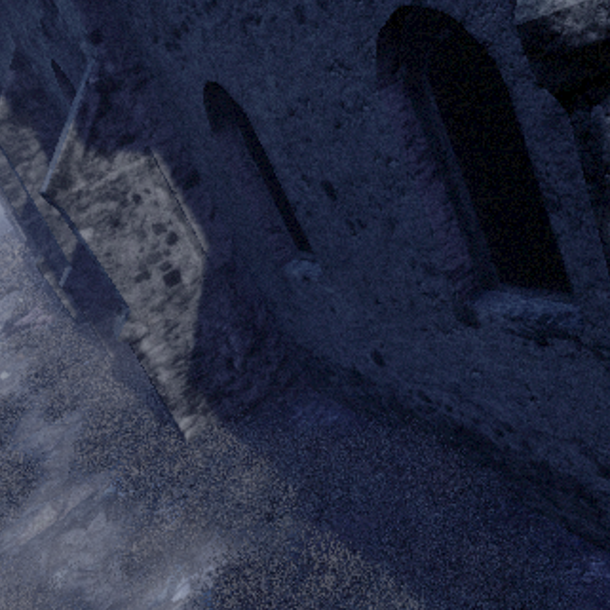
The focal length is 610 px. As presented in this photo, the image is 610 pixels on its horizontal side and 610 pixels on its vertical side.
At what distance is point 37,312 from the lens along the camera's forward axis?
19208 millimetres

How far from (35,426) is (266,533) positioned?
24.5 feet

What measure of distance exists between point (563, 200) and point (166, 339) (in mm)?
5472

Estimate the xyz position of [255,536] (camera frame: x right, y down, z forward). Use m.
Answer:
(-0.52, 2.40, 6.38)

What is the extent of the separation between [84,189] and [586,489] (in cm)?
574

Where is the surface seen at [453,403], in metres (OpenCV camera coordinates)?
(1.29, 0.86, 5.35)

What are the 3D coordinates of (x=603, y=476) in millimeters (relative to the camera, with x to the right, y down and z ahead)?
(2009, 1150, 4178)

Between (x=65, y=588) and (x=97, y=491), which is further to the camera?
(x=97, y=491)

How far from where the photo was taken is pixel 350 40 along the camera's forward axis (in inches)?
146

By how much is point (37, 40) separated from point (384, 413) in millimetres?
7098

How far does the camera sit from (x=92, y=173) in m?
6.82

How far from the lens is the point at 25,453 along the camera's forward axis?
10005 millimetres

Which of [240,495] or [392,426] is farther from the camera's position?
[240,495]

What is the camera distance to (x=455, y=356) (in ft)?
15.9

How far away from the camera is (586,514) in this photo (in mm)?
4628

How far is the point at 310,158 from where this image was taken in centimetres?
492

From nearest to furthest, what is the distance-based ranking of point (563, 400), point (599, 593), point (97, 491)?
point (563, 400)
point (599, 593)
point (97, 491)

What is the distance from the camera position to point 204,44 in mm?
5276

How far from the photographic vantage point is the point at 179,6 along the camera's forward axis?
5.24 meters

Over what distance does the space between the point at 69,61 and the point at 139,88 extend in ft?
5.36

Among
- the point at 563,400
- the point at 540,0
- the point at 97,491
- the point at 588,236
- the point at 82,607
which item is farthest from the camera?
the point at 97,491

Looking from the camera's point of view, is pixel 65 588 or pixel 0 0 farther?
pixel 0 0

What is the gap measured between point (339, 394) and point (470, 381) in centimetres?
302
